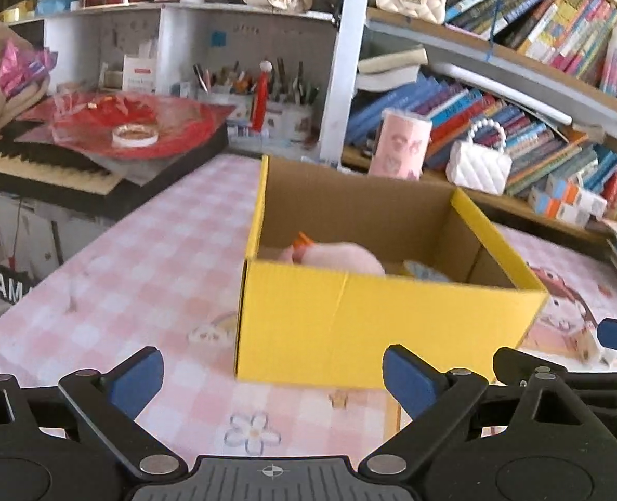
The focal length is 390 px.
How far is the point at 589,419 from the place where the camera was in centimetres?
6.6

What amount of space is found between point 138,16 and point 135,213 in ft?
2.685

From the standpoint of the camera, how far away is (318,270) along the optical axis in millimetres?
244

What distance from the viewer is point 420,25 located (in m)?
0.590

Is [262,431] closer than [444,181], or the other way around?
[262,431]

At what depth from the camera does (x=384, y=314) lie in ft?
0.872

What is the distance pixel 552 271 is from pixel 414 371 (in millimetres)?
612

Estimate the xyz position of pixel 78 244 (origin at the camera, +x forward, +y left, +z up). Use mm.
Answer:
(1066, 720, 23)

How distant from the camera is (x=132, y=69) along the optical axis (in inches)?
31.79

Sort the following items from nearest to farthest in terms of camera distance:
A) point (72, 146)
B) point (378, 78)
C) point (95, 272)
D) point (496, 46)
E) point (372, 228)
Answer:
point (95, 272) < point (372, 228) < point (72, 146) < point (496, 46) < point (378, 78)

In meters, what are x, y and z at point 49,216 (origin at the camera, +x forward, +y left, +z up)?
(1.012, 0.802, 0.111)

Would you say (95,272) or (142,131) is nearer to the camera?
(95,272)

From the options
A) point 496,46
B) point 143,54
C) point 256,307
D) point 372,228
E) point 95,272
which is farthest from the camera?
point 143,54

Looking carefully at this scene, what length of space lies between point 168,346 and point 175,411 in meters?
0.069

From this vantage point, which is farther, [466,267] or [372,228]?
[372,228]

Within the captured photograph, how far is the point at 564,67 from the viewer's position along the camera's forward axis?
0.607 meters

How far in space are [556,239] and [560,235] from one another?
0.013 meters

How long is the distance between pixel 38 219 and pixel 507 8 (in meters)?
1.382

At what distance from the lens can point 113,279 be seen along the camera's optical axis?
14.63 inches

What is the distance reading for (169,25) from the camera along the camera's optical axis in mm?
730

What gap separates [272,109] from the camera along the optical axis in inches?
33.44

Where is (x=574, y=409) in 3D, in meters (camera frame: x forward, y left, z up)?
(0.070, -0.064, -0.037)
